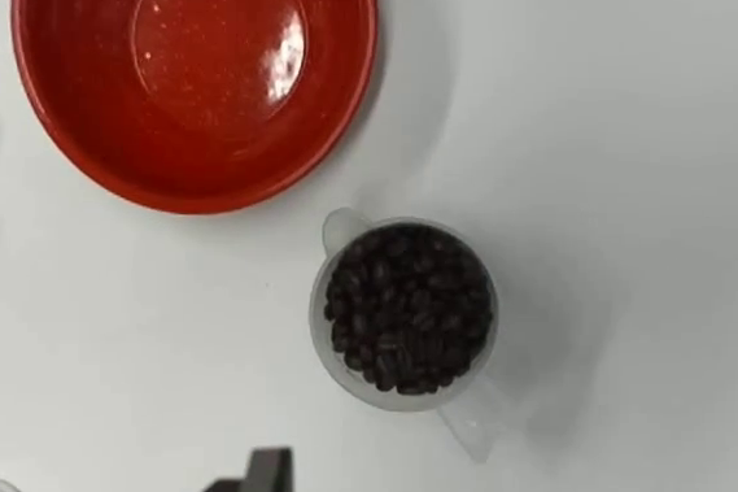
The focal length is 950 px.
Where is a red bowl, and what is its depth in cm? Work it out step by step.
Position in the image: (193, 8)
Endpoints: (17, 60), (372, 60)
Size in the image = 372 - 17 = 355 px
Real size ~ 15.9 cm
Distance from the camera = focal length * real size / size in the image = 950 * 15.9 / 355 = 42.5 cm
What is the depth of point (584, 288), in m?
0.480
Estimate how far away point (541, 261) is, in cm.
47.9
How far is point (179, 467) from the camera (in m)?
0.518
